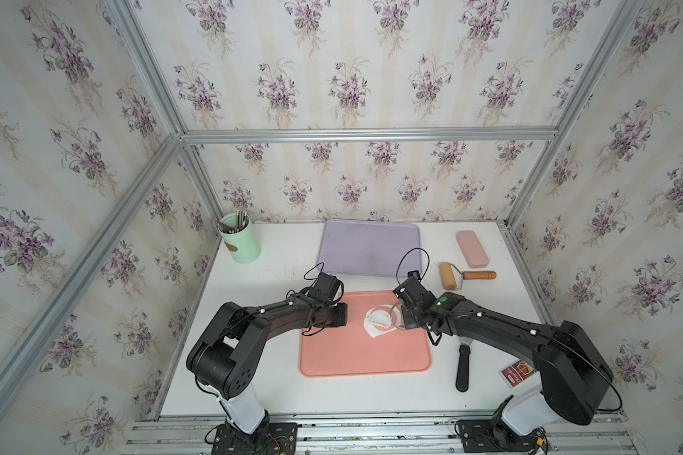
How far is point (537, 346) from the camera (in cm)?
46.4
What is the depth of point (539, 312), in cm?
100.2
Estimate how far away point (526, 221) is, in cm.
119.4
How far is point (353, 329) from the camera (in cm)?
92.6
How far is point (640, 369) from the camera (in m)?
0.734
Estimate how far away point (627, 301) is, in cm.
77.2
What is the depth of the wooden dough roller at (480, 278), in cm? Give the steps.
Opposite edges: (463, 278), (496, 278)
True span ≈ 11.3 cm
Apparent span = 496 − 463 = 33 px
Focal length ≈ 300 px
Distance = focal length × true span / apparent span = 300 × 11.3 / 33 = 102.7 cm
